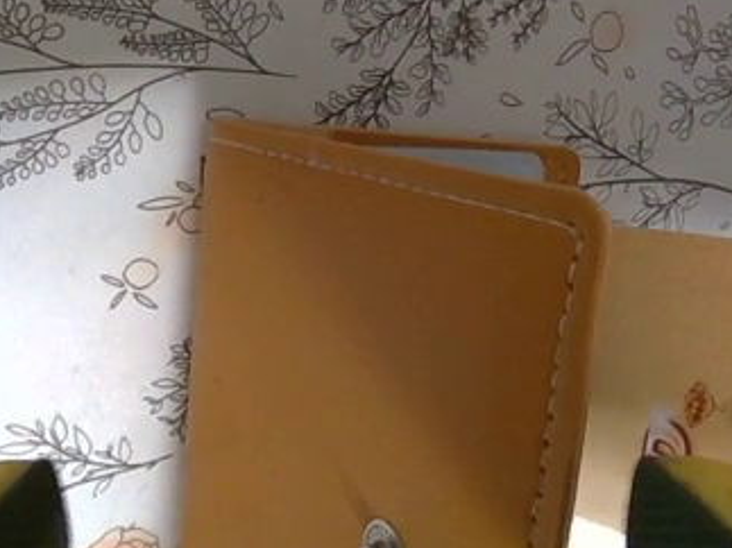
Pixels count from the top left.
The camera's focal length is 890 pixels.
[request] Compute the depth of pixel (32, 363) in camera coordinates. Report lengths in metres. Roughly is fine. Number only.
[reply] 0.15
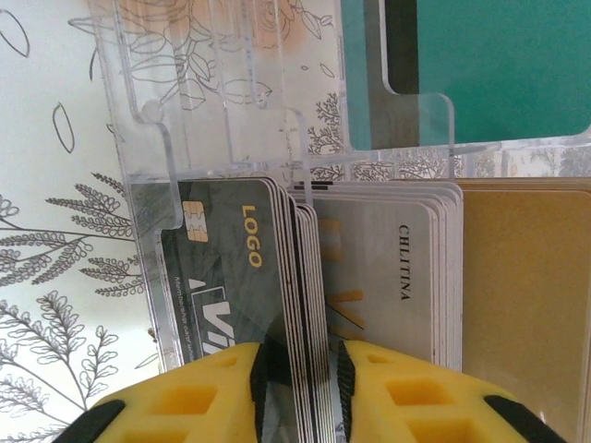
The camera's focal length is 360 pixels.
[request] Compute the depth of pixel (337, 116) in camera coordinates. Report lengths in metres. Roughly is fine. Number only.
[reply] 0.16
